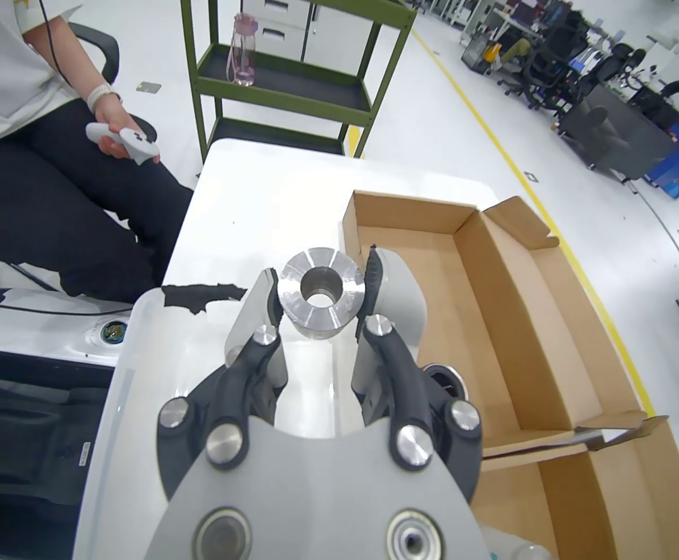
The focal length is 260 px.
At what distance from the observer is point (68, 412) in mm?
459

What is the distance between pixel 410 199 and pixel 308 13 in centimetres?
161.6

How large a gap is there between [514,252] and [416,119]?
1.96 m

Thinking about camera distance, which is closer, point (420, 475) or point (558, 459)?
point (420, 475)

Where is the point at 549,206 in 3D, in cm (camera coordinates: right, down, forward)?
(157.7, -45.4, 174.7)

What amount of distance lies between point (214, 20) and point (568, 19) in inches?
151.34

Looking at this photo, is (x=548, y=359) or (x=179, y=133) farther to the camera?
(x=179, y=133)

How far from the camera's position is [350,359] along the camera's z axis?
0.30 metres

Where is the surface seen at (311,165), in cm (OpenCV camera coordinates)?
(-4.0, -19.6, 47.8)

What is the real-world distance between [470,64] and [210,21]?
3.57 metres

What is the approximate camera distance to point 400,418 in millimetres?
62

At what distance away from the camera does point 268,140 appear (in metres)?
1.25

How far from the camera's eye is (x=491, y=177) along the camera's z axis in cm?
174.7

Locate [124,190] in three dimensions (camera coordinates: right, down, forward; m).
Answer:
(-0.419, -0.159, 0.499)

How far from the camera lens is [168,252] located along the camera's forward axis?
1.820ft

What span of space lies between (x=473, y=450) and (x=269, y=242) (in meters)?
0.35

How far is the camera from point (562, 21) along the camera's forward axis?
7.978 ft

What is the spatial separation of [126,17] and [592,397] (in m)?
3.55

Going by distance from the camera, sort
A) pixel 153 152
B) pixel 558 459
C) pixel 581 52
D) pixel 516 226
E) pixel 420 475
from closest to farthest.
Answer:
1. pixel 420 475
2. pixel 558 459
3. pixel 516 226
4. pixel 153 152
5. pixel 581 52

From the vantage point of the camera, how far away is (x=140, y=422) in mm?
232

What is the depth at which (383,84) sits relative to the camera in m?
0.84

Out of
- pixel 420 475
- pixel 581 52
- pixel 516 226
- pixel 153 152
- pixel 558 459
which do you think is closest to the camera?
pixel 420 475

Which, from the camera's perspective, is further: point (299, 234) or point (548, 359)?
point (299, 234)
